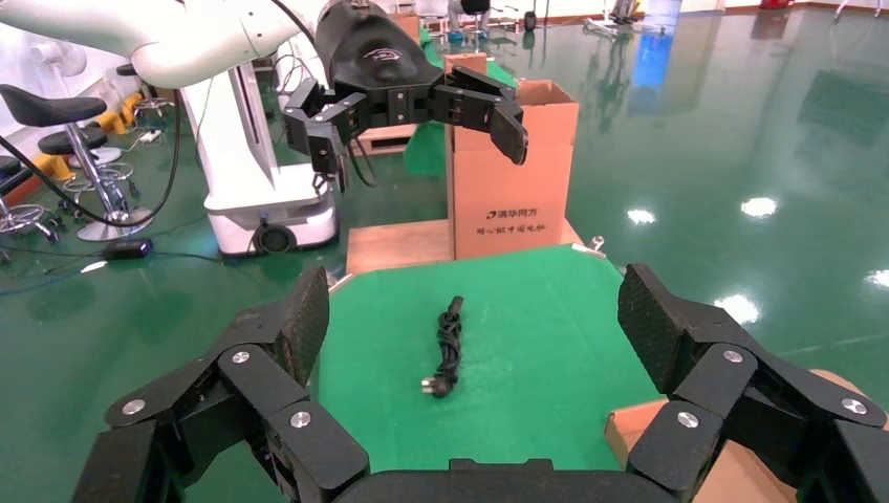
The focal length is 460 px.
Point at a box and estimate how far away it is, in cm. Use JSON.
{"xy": [507, 198], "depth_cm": 164.9}
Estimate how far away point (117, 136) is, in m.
4.103
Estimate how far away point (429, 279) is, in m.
0.946
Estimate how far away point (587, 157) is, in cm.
289.4
